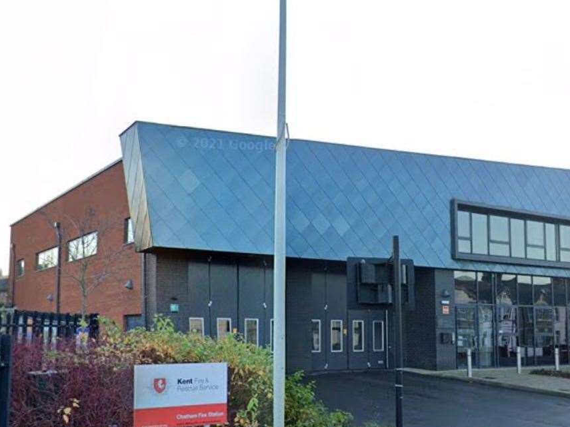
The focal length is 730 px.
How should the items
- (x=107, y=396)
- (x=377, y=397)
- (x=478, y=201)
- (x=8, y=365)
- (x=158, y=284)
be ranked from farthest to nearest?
(x=478, y=201), (x=158, y=284), (x=377, y=397), (x=107, y=396), (x=8, y=365)

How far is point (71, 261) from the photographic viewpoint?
1363 inches

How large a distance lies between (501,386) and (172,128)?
14.4 metres

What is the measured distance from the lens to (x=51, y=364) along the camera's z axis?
30.8ft

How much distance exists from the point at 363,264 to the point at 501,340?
2316 centimetres

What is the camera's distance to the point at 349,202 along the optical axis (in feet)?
93.5

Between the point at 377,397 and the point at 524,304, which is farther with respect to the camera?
the point at 524,304

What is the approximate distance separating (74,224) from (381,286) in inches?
992

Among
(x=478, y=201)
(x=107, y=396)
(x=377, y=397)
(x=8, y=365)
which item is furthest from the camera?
(x=478, y=201)

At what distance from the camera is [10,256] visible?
48.2 meters

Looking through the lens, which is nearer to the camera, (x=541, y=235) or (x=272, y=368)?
(x=272, y=368)

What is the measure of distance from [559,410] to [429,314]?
11.5m

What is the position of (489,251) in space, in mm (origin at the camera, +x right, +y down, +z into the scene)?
(9101, 1696, 31934)

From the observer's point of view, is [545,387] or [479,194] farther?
[479,194]

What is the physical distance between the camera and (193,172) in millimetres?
25553

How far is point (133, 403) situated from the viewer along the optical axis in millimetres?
8926

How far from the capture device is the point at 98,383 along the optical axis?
9230mm

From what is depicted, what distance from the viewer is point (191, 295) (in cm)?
2576

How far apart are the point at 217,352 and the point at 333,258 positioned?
1799 centimetres

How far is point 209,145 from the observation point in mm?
25951

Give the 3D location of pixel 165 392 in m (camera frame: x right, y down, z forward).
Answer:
(-1.32, 1.99, 8.16)

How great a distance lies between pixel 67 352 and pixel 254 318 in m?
17.3

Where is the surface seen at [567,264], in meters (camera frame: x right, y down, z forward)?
(13.70, 2.46, 34.41)
